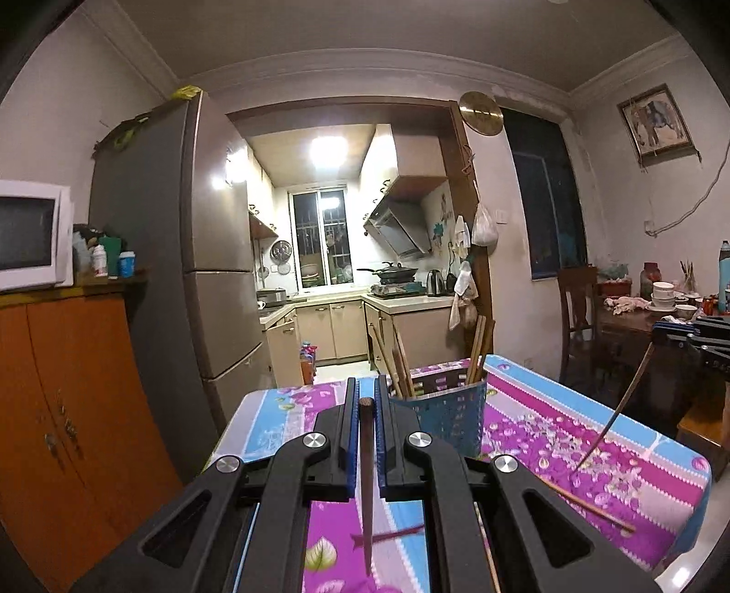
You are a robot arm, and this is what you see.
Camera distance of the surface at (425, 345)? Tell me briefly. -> Approximately 1.86 m.
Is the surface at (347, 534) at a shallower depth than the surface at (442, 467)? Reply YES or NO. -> NO
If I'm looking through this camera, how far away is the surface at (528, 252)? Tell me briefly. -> Close to 1.64 m.
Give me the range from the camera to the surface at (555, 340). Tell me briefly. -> 1.72 m from the camera.
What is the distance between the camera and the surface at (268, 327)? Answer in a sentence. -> The depth is 1.80 m.
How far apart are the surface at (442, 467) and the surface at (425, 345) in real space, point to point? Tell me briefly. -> Somewhere around 1.86 m.
